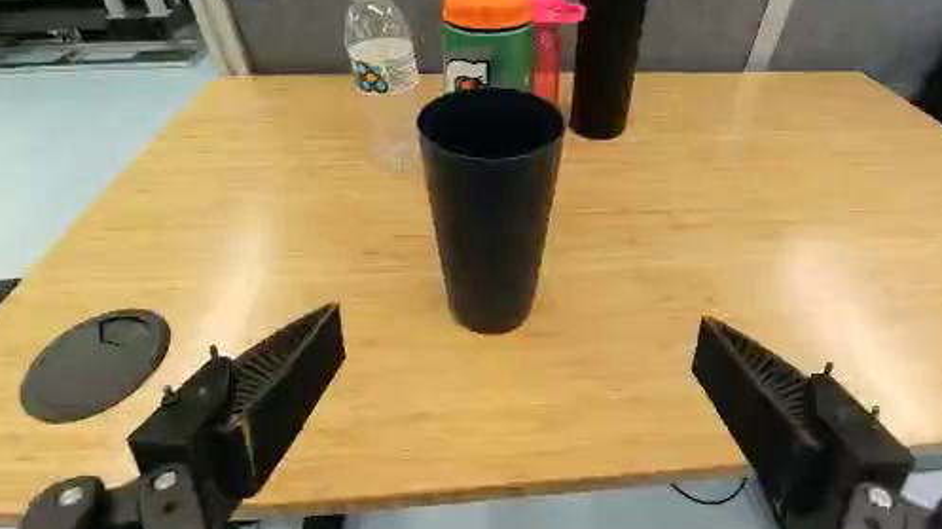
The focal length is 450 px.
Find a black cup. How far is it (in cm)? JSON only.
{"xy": [489, 141], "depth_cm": 32.3}
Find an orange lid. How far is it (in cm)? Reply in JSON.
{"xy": [482, 4], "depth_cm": 32.6}
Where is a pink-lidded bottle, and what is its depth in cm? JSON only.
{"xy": [552, 12], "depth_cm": 47.4}
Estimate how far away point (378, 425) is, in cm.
29.8
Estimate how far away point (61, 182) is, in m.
1.680
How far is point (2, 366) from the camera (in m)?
0.316
